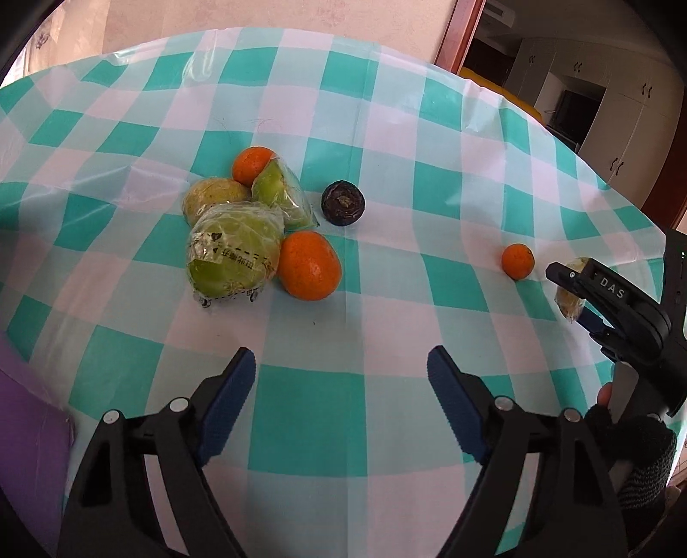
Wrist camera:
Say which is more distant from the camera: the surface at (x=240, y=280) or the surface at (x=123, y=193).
surface at (x=123, y=193)
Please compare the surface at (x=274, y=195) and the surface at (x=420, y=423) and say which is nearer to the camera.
surface at (x=420, y=423)
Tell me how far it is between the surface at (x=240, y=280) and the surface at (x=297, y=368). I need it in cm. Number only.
5.5
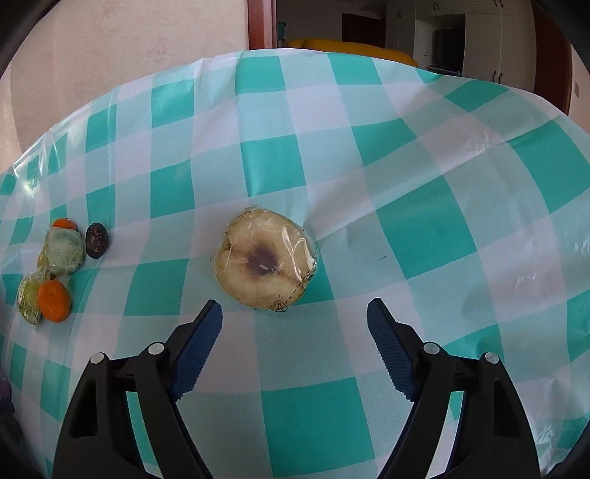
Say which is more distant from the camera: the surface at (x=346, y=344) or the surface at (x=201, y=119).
surface at (x=201, y=119)
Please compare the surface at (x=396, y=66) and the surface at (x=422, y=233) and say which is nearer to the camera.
surface at (x=422, y=233)
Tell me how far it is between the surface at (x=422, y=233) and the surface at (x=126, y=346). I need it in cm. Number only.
22.6
